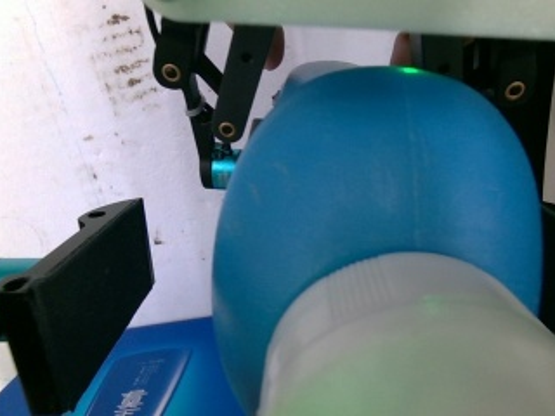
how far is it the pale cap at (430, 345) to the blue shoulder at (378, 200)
2.7 cm
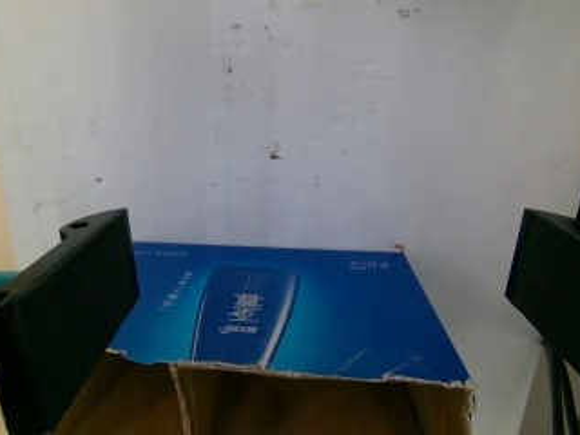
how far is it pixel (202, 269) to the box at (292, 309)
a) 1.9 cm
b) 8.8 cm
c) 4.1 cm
b
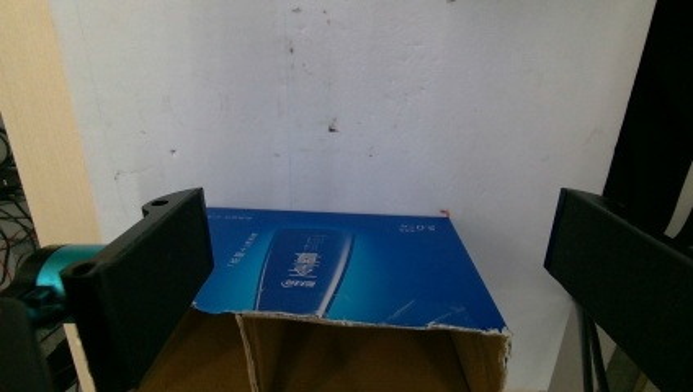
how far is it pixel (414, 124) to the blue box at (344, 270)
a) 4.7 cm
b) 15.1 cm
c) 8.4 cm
b
